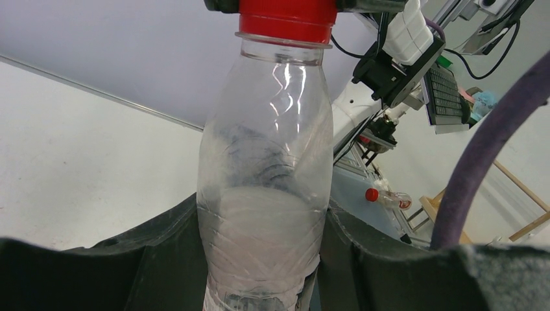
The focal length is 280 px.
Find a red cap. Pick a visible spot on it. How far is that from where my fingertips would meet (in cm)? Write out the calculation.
Where the fingertips would meet: pixel (263, 190), depth ~ 14.9 cm
Red cap: pixel (292, 19), depth ~ 8.0 cm
Forward = object depth - fingertip depth = 8.0 - 14.9 = -6.9 cm
Right of the fingertips ~ 1.1 cm
Down from the fingertips ~ -5.7 cm
Distance = sqrt(forward**2 + right**2 + down**2) = sqrt((-6.9)**2 + 1.1**2 + (-5.7)**2) = 9.0 cm
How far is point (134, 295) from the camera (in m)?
0.061
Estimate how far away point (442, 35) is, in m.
0.427
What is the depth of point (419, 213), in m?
2.383
